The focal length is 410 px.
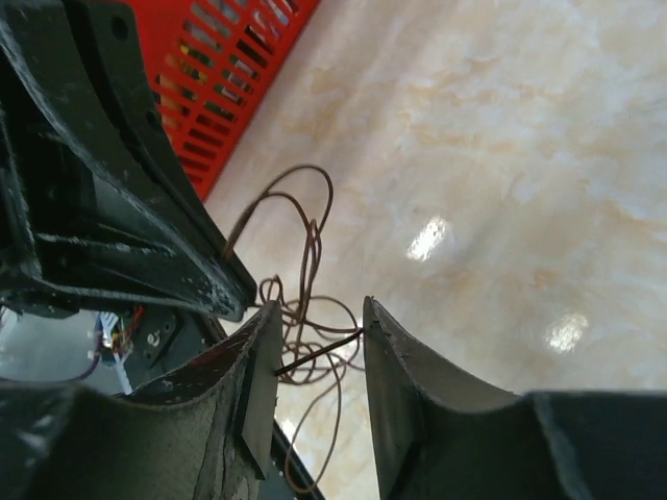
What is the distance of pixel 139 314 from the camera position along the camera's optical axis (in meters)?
0.449

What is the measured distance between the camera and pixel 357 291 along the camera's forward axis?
0.998ft

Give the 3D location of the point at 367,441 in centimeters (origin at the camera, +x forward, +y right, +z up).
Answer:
(27.4, 2.3, -12.7)

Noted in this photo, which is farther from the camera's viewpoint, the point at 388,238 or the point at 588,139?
the point at 388,238

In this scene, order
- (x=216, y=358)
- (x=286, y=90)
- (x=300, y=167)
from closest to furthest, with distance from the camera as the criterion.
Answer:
1. (x=216, y=358)
2. (x=300, y=167)
3. (x=286, y=90)

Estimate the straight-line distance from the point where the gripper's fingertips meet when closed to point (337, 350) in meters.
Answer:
0.164

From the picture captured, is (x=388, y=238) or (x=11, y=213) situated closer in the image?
(x=11, y=213)

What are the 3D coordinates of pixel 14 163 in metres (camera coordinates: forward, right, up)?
(0.129, -0.102, 0.029)

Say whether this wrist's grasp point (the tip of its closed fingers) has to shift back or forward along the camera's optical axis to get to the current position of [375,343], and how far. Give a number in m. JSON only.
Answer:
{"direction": "back", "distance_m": 0.041}

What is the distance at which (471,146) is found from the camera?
27.5cm

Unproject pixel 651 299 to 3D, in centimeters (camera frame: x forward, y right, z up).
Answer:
(20.1, 15.9, -2.3)

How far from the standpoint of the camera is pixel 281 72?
0.412 m

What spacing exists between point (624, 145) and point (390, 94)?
16.9 centimetres

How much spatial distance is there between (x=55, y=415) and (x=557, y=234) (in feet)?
0.827

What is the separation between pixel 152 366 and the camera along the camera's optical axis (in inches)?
16.65

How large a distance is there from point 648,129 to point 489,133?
0.086m

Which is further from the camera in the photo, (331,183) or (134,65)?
(331,183)

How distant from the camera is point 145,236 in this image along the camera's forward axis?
0.152 meters

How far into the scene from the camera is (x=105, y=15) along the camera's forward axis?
135 millimetres

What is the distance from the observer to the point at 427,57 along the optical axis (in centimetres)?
31.2

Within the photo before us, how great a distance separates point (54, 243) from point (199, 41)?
0.839 feet

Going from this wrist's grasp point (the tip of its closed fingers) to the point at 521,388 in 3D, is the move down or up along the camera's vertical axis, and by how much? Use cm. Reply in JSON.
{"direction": "down", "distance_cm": 5.5}

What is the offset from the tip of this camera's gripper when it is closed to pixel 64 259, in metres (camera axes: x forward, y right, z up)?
(0.011, -0.103, 0.018)

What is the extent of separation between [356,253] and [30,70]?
230mm

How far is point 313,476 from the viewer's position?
293 mm

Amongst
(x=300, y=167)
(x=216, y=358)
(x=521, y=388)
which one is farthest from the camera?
(x=300, y=167)

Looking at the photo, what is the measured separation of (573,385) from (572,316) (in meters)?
0.037
